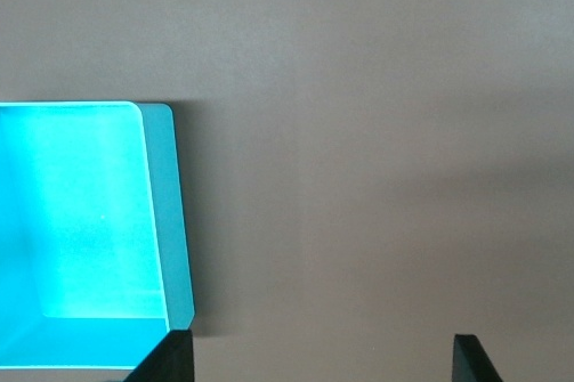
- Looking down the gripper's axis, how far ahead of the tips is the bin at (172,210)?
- Looks like 15 inches.
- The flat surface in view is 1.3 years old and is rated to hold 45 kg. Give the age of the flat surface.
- The flat surface is 1.3 years old.
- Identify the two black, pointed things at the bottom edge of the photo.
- They are the fingers of the gripper.
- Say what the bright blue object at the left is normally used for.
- Holding or storing things
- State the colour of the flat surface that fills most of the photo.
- The flat surface is brownish grey.
